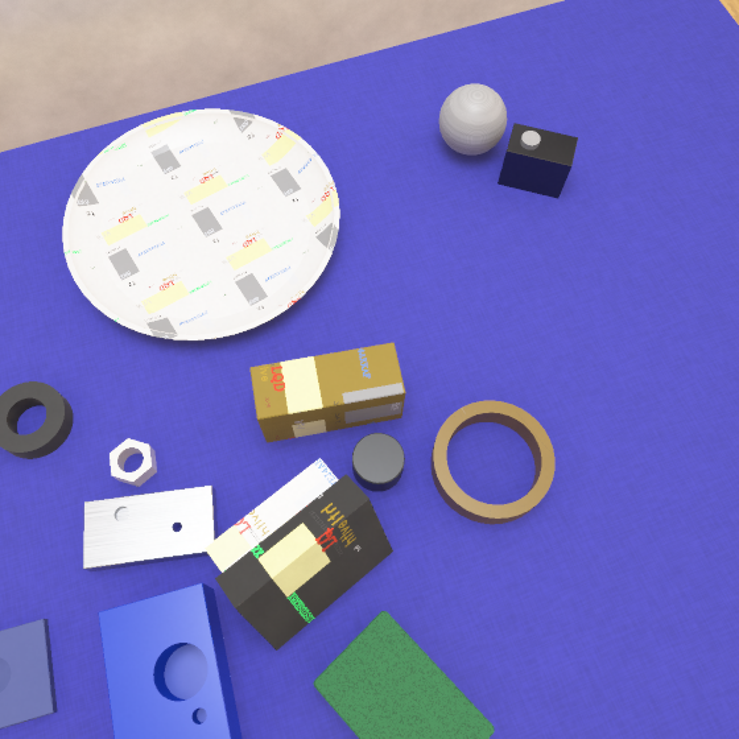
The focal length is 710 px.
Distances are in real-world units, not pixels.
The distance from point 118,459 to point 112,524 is 2 in.
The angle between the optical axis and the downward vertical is 23 deg.
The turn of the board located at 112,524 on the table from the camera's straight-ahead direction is 81 deg.
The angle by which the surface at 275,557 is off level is 21 deg.
